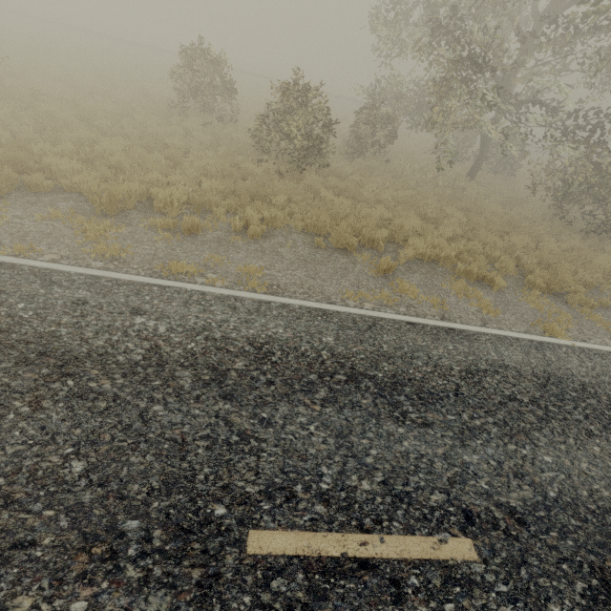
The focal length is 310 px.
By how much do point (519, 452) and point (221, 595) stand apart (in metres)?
3.83

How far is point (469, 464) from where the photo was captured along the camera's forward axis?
147 inches

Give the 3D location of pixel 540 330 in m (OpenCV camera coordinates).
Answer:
(5.28, 0.57, 6.86)

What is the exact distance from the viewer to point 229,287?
577cm

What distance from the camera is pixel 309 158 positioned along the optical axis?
38.0 ft

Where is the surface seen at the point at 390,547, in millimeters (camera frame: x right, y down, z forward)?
(808, 2290, 2891)

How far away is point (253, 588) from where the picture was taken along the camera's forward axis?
2482 mm

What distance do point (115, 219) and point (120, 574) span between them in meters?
6.62

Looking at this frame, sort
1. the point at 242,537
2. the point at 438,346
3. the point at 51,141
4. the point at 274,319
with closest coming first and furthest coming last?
the point at 242,537, the point at 274,319, the point at 438,346, the point at 51,141

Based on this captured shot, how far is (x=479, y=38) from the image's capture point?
10039 millimetres

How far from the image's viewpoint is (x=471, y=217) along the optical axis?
1112 centimetres

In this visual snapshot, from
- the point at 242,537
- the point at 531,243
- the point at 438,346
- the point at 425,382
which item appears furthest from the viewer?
the point at 531,243

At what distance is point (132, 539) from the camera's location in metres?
2.55

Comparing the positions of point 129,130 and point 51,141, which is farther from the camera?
point 129,130

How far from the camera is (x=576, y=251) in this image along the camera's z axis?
1026 cm

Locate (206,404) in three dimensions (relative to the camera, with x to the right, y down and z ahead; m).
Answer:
(-1.17, 1.17, 3.62)

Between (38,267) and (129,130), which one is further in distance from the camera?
(129,130)

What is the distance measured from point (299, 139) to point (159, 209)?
556 centimetres

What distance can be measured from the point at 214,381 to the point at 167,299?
6.06 feet

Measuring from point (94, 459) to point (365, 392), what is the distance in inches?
124

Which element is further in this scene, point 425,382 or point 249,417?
point 425,382

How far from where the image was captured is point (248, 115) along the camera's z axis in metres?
17.0
